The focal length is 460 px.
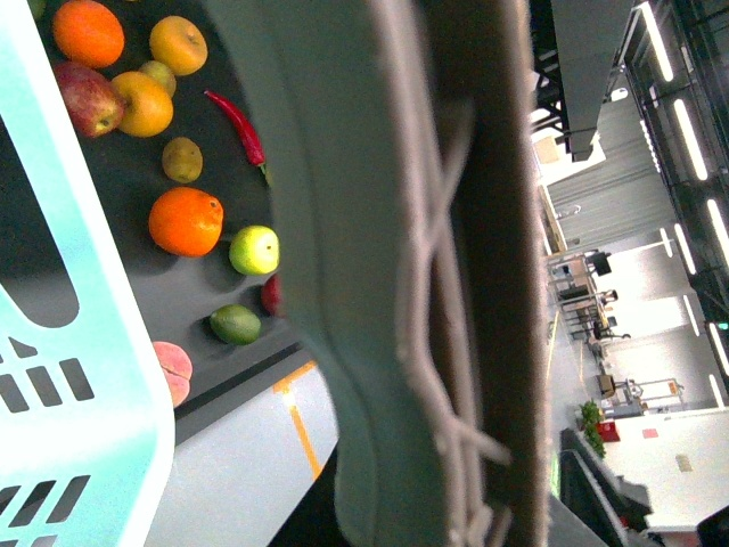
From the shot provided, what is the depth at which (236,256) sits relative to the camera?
0.69 meters

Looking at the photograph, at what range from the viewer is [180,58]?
2.176 feet

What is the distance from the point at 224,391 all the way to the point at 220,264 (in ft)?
0.63

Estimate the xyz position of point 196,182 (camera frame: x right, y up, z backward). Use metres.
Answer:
(-0.253, 0.146, -0.685)

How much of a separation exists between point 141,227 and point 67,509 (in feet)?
1.44

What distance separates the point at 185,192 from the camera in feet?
1.92

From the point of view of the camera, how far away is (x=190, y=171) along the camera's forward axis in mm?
644

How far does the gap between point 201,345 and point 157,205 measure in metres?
0.19

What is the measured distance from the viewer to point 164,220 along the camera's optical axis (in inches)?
22.27

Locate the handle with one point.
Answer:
[387,285]

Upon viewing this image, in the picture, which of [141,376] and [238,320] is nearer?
[141,376]

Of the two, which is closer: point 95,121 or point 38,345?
point 38,345

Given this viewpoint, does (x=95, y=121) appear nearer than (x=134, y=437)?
No

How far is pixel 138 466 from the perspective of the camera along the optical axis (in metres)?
0.21

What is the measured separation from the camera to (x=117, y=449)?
0.22m

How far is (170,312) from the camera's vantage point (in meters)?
0.59

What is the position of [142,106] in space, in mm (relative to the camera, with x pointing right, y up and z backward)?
(-277, 216, -564)
